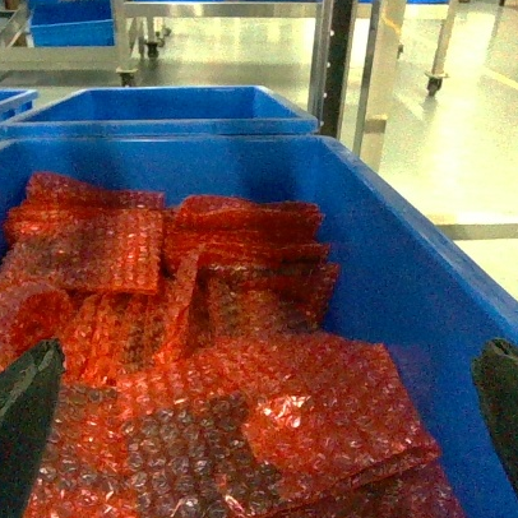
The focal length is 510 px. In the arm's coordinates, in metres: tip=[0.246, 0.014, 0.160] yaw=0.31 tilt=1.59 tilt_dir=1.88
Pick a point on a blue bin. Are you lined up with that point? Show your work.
Blue bin: at (414, 268)
Spot straight below the gripper: below the picture
Gap right in the picture ≈ 0.098 m
Gap up in the picture ≈ 0.167 m
Picture right, in the arm's axes = (cos(yaw), sin(yaw)) = (cos(0.31), sin(0.31)) = (0.952, 0.305)
Picture up, in the arm's axes = (-sin(yaw), cos(yaw)) = (-0.305, 0.952)
Move = gap right · picture right + gap up · picture up = 0.098 · (0.952, 0.305) + 0.167 · (-0.305, 0.952) = (0.042, 0.189) m
Target = tip + move = (0.246, 0.014) + (0.042, 0.189) = (0.288, 0.203) m
Length of the move = √(0.042² + 0.189²) = 0.194 m
Lined up (within 0.02 m)? 0.194 ≥ 0.02, so no
